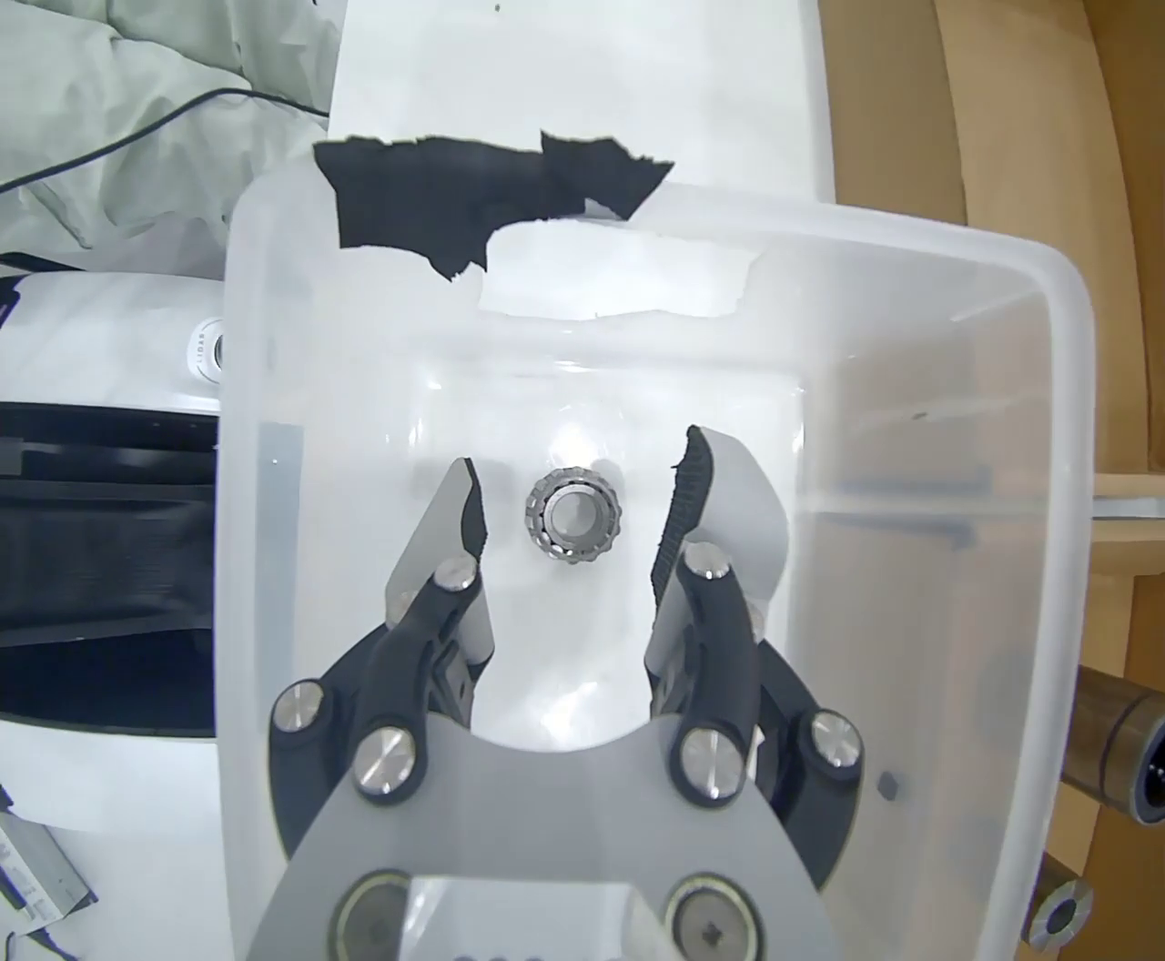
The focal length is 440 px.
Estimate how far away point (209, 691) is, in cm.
44.0
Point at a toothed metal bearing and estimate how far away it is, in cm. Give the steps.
Position in the image: (575, 516)
Opposite edges: (529, 495), (617, 533)
Size in the image = √((617 - 529)² + (533 - 495)²) = 96 px
Actual size ≈ 3.7 cm
Distance = focal length × actual size / size in the image = 440 × 3.7 / 96 = 17.0 cm
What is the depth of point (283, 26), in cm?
33.5
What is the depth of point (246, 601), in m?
0.08
